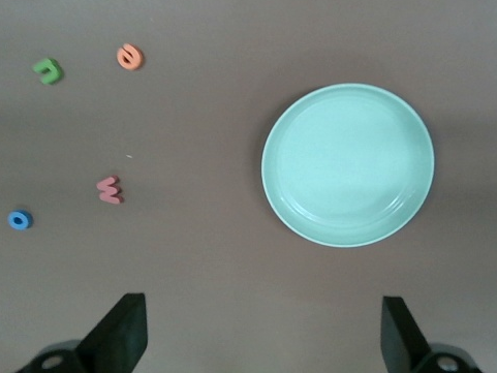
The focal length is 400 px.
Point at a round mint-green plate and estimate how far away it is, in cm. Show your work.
Location: (347, 160)
Edges: (262, 165), (433, 165)
Apparent size = 433 - 262 = 171 px
Actual size: about 19.5 cm
Depth = focal length * actual size / apparent size = 400 * 19.5 / 171 = 45.6 cm
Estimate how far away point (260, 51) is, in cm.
44.6
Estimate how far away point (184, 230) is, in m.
0.515
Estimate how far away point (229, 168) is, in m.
0.488
